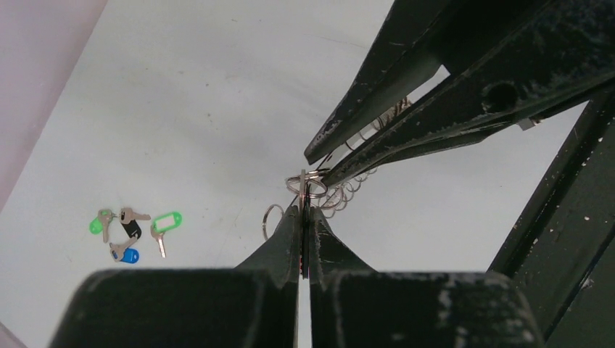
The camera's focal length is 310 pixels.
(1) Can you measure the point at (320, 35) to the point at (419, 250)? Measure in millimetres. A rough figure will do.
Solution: 317
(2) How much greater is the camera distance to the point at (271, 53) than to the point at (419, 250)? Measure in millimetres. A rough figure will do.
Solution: 61
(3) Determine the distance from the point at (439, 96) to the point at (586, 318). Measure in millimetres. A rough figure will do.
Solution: 402
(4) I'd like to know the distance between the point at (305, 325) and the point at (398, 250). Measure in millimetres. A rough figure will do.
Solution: 327
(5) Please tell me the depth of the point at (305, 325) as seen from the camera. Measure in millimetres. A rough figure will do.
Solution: 91
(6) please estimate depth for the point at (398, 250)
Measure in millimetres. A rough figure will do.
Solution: 394
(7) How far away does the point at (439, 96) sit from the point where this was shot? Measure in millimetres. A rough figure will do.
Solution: 96
